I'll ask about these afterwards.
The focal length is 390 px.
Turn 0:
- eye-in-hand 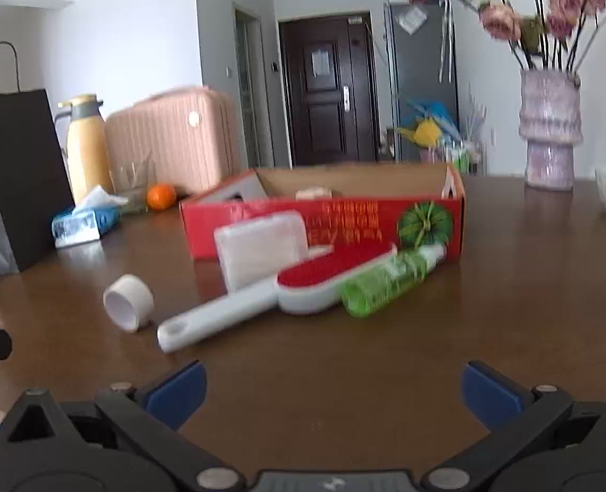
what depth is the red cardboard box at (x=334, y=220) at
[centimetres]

About 40 cm

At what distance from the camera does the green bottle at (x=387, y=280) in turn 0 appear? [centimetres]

About 30 cm

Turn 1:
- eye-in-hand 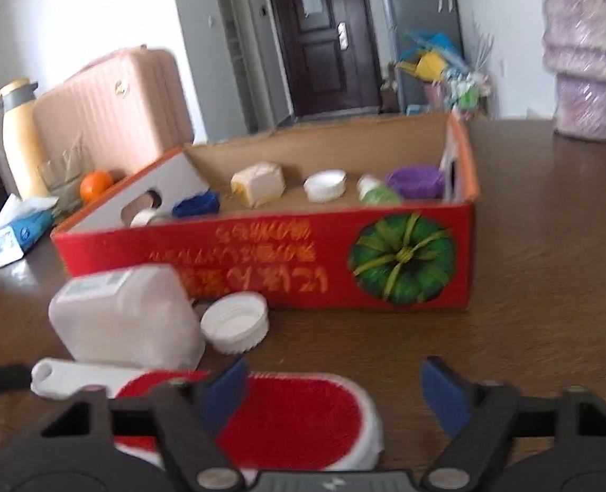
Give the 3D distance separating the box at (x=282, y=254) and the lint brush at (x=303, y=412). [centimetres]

About 10 cm

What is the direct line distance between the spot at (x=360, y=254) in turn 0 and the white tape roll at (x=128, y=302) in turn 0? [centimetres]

About 21 cm

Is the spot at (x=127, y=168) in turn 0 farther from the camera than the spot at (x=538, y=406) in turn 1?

Yes

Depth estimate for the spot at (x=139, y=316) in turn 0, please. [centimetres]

About 31 cm

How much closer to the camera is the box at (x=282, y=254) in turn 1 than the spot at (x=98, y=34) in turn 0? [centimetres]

257 cm

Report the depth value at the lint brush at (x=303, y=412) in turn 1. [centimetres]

About 14 cm

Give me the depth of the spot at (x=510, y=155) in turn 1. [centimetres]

About 42 cm

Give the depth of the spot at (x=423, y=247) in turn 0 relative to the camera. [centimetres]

About 38 cm

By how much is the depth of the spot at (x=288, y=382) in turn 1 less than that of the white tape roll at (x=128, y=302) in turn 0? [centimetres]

16 cm

